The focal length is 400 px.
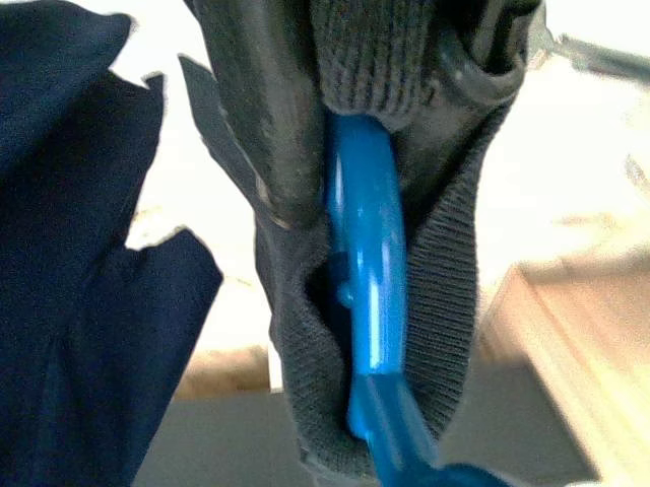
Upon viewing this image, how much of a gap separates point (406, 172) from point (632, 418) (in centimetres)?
105.2

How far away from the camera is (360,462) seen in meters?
0.085

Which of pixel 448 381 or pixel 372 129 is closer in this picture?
pixel 372 129

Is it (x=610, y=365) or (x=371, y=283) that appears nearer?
(x=371, y=283)

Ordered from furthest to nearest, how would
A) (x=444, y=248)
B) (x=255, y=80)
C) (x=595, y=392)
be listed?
(x=595, y=392) → (x=444, y=248) → (x=255, y=80)

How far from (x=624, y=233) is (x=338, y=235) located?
4.494 ft

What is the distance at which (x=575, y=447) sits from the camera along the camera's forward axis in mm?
925

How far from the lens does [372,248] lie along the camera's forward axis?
0.229ft

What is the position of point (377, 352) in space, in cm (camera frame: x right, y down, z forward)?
(0.9, 1.9, 7.5)

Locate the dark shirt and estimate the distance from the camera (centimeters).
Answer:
[427, 305], 8.4 centimeters

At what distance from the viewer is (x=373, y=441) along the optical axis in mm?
74

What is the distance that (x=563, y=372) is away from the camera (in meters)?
0.968

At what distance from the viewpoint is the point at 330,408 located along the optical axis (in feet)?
0.275

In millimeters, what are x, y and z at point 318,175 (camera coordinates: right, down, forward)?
(-1, -14, 73)

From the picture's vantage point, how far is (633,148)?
95.2 centimetres

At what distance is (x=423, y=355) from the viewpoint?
8.6 centimetres

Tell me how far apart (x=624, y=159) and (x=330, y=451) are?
116.8 cm

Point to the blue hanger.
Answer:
(368, 294)
